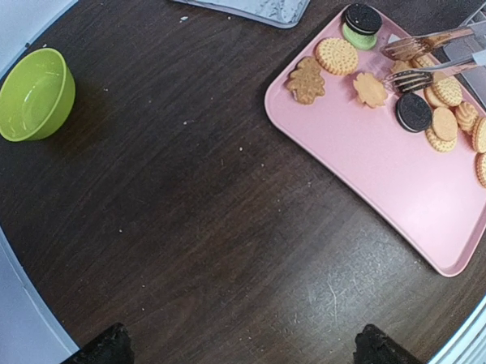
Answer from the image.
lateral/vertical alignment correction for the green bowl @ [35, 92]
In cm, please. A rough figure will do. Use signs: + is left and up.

(+26, +11)

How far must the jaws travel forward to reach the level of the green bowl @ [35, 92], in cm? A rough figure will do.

23

